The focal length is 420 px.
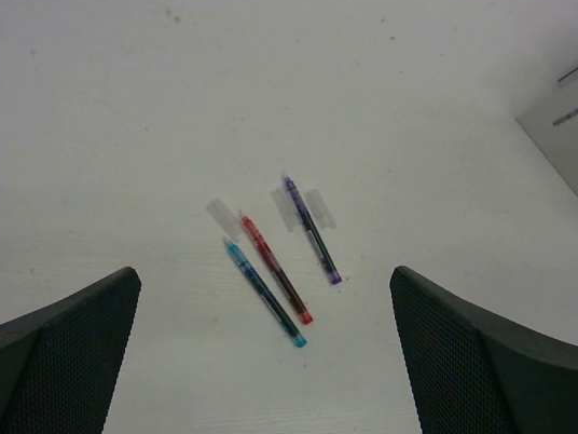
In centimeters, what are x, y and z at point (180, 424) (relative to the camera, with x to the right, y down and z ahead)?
(-8.8, 16.8, 33.2)

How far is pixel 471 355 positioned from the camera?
0.090 meters

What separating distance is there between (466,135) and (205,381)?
409 millimetres

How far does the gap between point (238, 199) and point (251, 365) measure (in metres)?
0.153

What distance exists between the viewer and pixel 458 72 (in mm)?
545

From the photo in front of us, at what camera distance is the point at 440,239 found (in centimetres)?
46.0

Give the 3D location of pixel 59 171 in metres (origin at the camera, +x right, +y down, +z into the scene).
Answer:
(-0.200, -0.040, 0.363)

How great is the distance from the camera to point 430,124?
50.5 cm

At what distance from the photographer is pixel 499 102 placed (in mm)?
552

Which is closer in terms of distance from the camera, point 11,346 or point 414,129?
point 11,346

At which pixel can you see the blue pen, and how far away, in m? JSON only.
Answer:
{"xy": [265, 294], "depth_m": 0.378}

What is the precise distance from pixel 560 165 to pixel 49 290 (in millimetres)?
590

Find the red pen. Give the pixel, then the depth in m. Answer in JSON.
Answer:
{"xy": [276, 271], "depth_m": 0.388}

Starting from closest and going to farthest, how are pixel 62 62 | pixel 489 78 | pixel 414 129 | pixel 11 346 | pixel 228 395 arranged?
pixel 11 346, pixel 228 395, pixel 62 62, pixel 414 129, pixel 489 78

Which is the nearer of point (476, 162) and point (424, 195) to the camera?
point (424, 195)

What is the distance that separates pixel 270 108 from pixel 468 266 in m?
0.274

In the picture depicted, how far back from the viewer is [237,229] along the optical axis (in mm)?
395

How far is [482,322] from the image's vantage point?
0.319ft

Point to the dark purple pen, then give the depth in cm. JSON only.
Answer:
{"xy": [313, 232], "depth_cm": 41.0}

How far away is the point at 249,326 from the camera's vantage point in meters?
0.372
